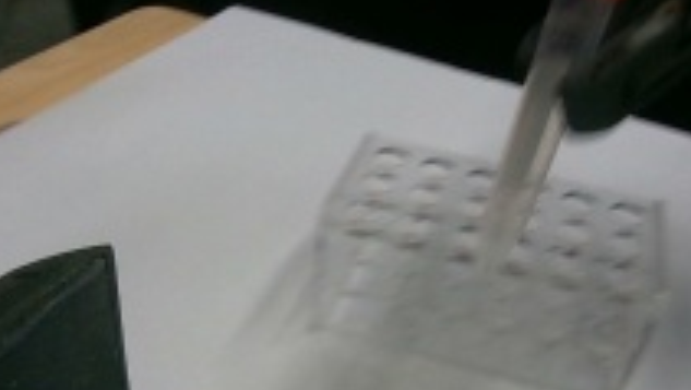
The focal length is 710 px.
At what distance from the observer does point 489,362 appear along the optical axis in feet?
1.10

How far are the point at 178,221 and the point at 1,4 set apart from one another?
6.683ft

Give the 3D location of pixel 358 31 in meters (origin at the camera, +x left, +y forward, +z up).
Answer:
(-0.027, 1.326, 0.296)

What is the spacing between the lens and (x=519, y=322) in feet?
1.04

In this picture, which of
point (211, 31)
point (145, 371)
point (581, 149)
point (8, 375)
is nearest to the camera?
point (8, 375)

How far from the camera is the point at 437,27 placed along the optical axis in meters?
1.21

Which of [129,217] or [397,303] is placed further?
[129,217]

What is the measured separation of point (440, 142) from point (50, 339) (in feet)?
1.48

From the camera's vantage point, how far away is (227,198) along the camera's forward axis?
17.57 inches

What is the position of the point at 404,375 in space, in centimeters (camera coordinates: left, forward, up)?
(-2.9, 33.8, -8.7)

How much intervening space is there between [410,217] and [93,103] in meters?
0.30

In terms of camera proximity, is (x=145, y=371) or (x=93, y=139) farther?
(x=93, y=139)

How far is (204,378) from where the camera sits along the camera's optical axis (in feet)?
1.08

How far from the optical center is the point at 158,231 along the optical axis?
415mm

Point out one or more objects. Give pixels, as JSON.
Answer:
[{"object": "clear plastic rack", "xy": [489, 263]}]

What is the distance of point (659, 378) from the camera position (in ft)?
1.12

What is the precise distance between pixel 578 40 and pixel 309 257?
0.24 metres

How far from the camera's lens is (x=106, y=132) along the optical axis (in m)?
0.50
